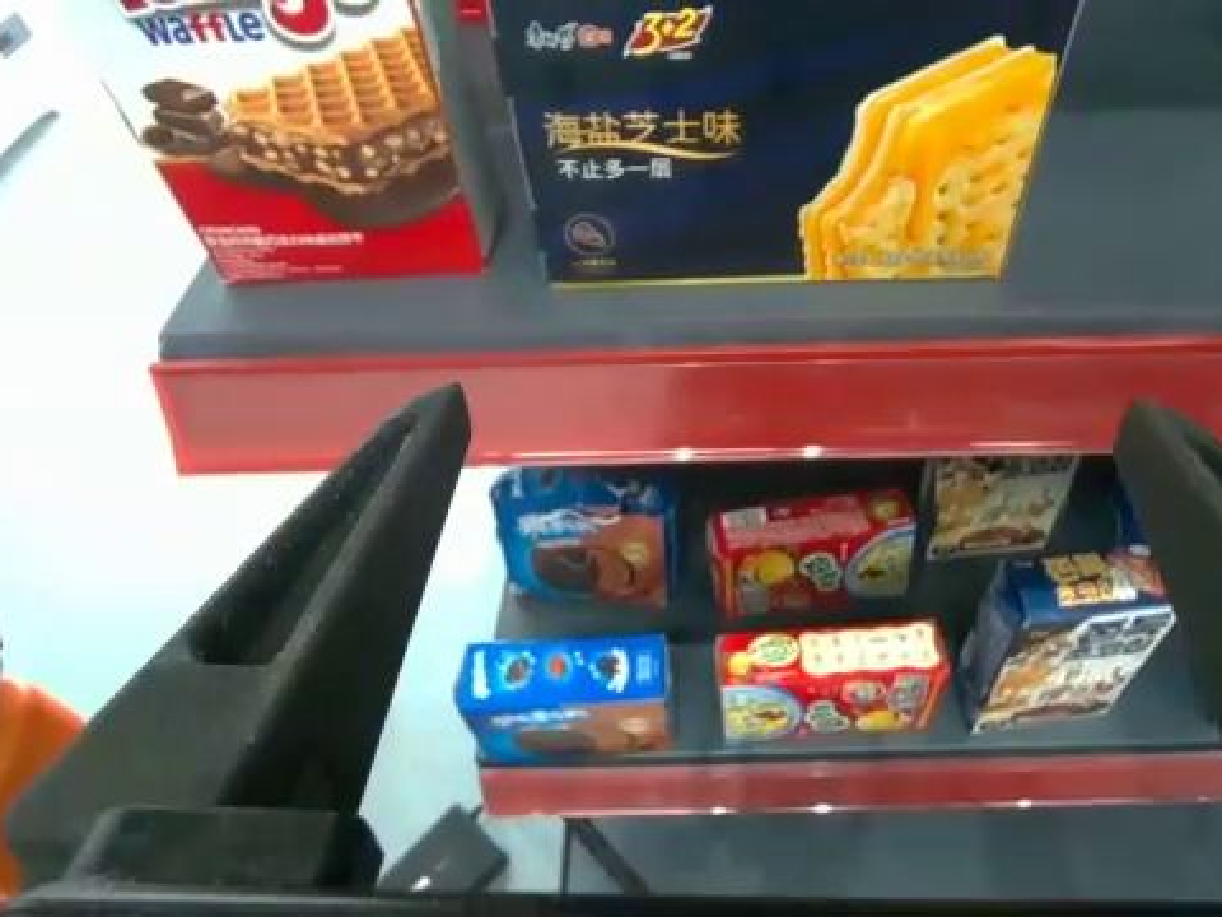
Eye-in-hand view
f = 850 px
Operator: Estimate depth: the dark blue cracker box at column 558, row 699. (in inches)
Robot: 22.6
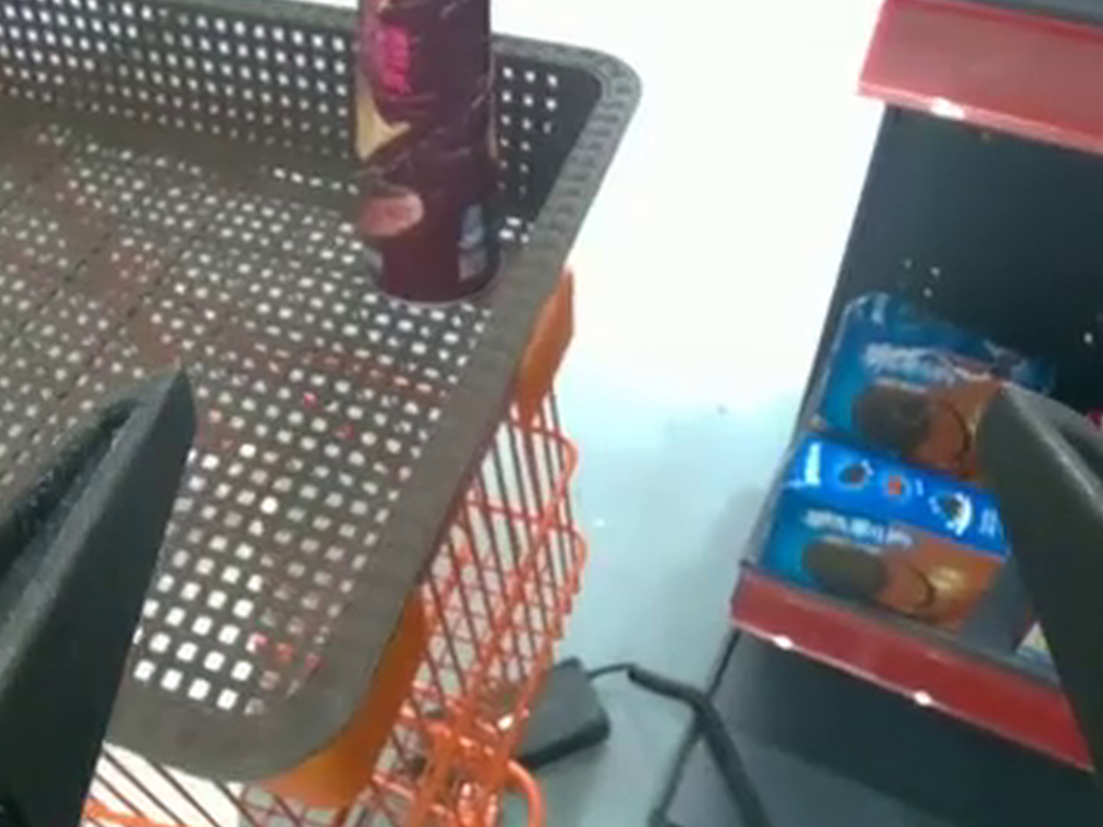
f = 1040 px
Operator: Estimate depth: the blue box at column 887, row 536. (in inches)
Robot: 26.6
